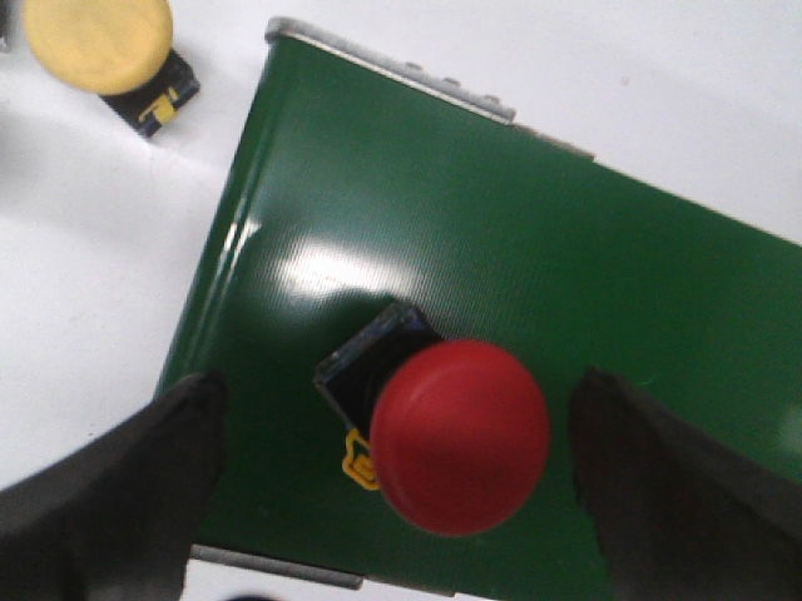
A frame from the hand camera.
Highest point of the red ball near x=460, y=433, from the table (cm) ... 14
